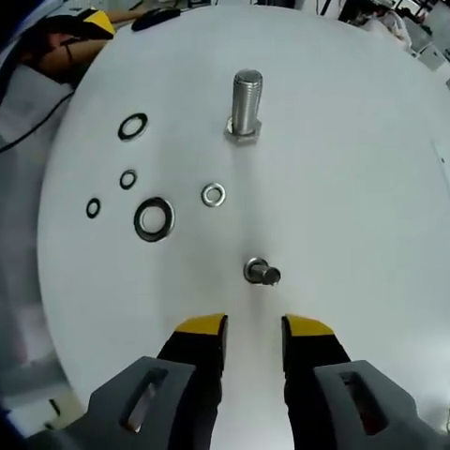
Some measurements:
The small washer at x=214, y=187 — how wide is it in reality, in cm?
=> 1.8 cm
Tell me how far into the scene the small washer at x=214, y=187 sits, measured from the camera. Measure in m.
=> 0.151 m
